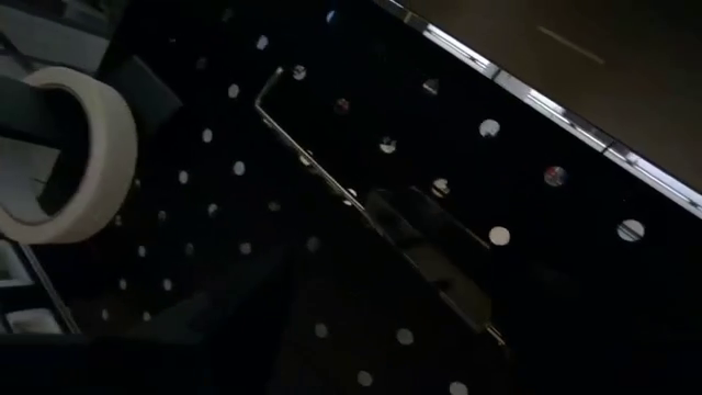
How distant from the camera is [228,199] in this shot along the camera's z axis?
0.21 m

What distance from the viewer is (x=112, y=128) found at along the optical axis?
0.19 metres

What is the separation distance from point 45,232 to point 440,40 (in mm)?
228

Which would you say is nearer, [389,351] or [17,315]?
[389,351]

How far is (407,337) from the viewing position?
0.554 ft

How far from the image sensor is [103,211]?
19.3 cm

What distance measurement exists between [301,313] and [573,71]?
0.557ft

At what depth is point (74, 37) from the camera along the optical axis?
2.18 metres

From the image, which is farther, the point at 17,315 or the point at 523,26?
the point at 17,315

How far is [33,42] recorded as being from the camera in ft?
7.01

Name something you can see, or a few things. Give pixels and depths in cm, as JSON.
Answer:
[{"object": "thin metal hook", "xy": [318, 168], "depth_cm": 18.5}]

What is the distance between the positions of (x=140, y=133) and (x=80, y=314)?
0.522 ft

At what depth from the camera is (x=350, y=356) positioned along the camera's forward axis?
0.18 metres

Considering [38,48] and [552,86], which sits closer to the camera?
[552,86]

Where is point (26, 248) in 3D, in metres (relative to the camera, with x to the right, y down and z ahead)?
(-0.229, 0.035, 0.248)

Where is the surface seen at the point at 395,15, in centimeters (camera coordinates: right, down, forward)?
(2.0, -8.6, 16.8)

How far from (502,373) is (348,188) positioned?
0.11m

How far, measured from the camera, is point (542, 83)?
5.76 inches
